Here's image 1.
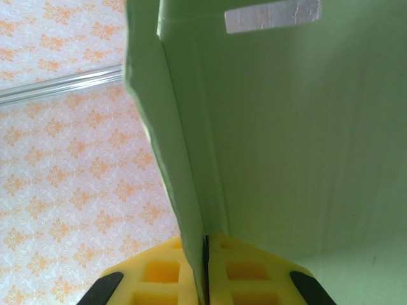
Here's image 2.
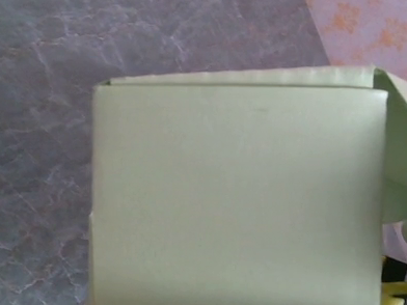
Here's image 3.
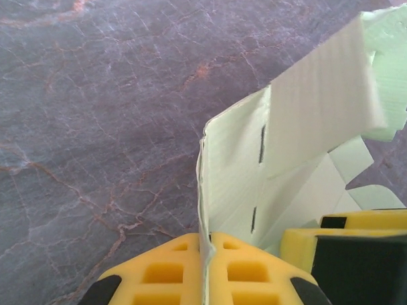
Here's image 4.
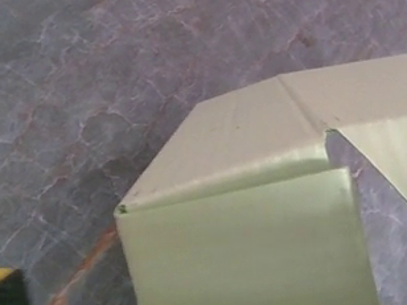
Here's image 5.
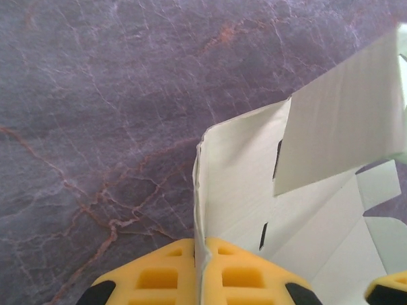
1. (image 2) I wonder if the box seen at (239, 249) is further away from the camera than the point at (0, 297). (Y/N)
N.
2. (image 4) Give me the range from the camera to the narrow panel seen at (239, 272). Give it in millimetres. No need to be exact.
89 millimetres.
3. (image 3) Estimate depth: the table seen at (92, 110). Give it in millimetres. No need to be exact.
177 millimetres.
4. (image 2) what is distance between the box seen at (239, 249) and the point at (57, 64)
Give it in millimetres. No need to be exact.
287 millimetres.
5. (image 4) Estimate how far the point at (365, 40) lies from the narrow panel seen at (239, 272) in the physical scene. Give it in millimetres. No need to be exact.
313 millimetres.
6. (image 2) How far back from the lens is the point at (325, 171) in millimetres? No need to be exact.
55 millimetres.
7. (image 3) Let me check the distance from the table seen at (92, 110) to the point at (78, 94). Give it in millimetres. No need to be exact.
15 millimetres.
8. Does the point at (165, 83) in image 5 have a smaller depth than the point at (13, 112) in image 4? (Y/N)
Y.
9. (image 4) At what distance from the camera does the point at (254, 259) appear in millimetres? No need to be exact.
89 millimetres.
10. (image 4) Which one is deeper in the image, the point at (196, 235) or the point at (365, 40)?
The point at (365, 40).
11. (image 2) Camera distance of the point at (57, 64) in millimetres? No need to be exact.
309 millimetres.
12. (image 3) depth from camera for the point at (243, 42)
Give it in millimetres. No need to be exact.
283 millimetres.
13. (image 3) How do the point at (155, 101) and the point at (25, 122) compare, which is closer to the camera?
The point at (25, 122).
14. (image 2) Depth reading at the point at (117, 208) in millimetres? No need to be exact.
55 millimetres.
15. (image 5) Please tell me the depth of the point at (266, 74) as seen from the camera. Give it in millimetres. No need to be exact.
210 millimetres.
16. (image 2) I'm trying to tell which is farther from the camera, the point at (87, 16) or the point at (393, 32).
The point at (393, 32).
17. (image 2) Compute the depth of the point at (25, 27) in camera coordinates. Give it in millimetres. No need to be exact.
302 millimetres.
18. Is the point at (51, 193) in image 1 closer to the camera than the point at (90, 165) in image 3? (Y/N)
N.
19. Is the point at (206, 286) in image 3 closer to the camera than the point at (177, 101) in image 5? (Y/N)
Y.
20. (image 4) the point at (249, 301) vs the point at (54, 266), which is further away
The point at (54, 266).
